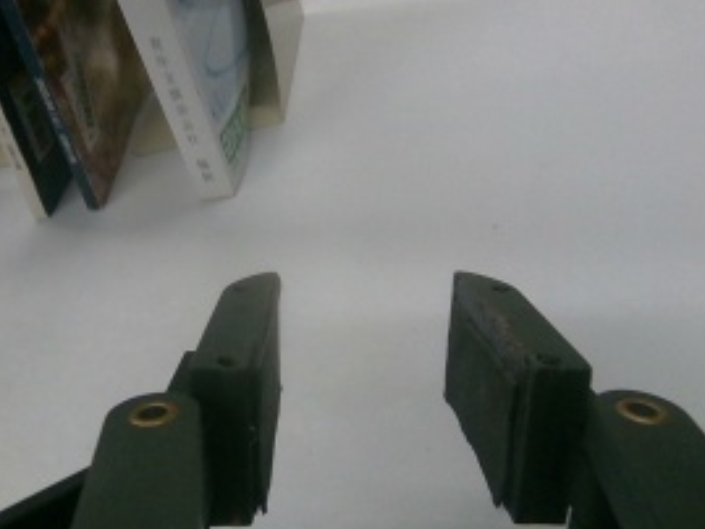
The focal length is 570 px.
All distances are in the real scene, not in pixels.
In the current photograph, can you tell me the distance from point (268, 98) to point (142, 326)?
137 mm

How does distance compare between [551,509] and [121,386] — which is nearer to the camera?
[551,509]

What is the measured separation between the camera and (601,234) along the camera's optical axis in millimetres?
183

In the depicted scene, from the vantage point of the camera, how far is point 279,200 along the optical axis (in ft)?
0.770

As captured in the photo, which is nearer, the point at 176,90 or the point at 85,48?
the point at 176,90

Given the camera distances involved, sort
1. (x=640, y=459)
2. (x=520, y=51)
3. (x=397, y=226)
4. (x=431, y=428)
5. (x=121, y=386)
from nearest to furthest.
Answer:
1. (x=640, y=459)
2. (x=431, y=428)
3. (x=121, y=386)
4. (x=397, y=226)
5. (x=520, y=51)

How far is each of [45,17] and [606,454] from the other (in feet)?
0.820

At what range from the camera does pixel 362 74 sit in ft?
0.967

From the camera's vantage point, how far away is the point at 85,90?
0.255m

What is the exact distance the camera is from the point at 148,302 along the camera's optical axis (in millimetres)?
208

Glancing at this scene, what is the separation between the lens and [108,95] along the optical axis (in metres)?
0.283

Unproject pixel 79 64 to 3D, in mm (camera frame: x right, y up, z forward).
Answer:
(-123, 91, 251)

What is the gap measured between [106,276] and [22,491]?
0.090m

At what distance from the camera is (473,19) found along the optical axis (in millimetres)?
311

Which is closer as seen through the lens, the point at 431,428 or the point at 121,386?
the point at 431,428

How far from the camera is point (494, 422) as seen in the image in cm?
8.2

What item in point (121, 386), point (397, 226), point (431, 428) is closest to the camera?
point (431, 428)

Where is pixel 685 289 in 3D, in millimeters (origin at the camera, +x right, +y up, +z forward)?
(91, -7, 162)

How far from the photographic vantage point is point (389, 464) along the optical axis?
0.471 ft

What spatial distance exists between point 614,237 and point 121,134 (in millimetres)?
240

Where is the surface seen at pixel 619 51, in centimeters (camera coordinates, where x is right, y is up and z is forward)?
(11.4, 9.2, 25.5)

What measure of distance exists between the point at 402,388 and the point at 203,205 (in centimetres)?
13.2

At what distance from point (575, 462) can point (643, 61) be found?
0.222 m
